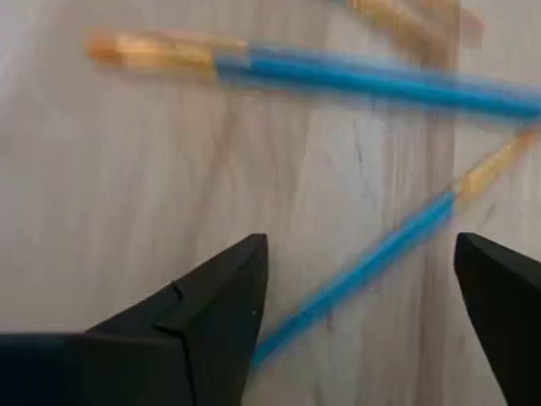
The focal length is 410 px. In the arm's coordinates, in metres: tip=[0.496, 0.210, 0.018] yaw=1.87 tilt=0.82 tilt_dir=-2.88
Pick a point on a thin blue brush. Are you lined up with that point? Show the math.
Thin blue brush: pixel (357, 277)
Where the gripper would land, going straight down: (357, 256)
Offset right in the image ≈ 0.000 m
Offset up in the image ≈ -0.006 m
Image right, in the arm's axes = (cos(yaw), sin(yaw)) = (cos(1.87), sin(1.87)) = (-0.295, 0.956)
Image up, in the arm's axes = (-sin(yaw), cos(yaw)) = (-0.956, -0.295)
Move = offset right × image right + offset up × image up = 0.000 × (-0.295, 0.956) + (-0.006) × (-0.956, -0.295) = (0.006, 0.002) m
Goal = tip + move = (0.496, 0.210) + (0.006, 0.002) = (0.502, 0.212) m
Length of the move = √(0.006² + 0.002²) = 0.006 m
Lined up (within 0.02 m)? 0.006 < 0.02, so yes
